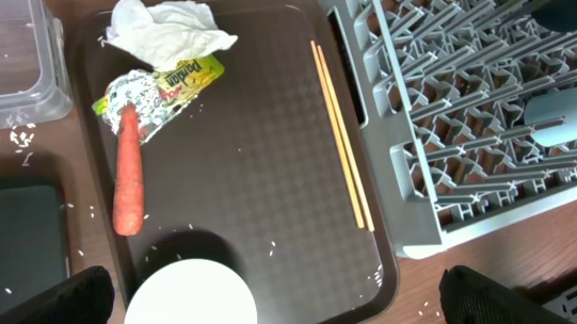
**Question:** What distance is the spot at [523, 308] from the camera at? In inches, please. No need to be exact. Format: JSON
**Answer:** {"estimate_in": 3}

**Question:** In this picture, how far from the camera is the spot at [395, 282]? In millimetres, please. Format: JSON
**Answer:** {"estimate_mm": 417}

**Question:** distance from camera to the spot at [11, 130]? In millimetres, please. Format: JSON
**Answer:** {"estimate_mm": 335}

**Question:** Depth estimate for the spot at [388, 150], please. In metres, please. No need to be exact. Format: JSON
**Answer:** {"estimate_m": 0.39}

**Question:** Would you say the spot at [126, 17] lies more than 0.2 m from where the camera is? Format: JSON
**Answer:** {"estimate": true}

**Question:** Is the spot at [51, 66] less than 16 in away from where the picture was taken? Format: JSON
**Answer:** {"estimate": true}

